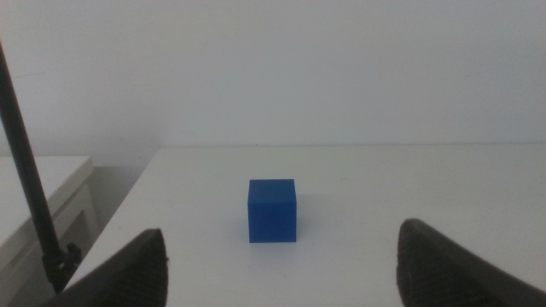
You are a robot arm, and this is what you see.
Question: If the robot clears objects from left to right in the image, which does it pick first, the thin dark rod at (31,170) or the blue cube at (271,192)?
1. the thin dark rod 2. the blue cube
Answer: 1.

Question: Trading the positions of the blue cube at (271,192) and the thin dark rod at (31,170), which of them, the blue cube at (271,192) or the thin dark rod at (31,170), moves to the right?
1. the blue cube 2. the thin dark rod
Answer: 2.

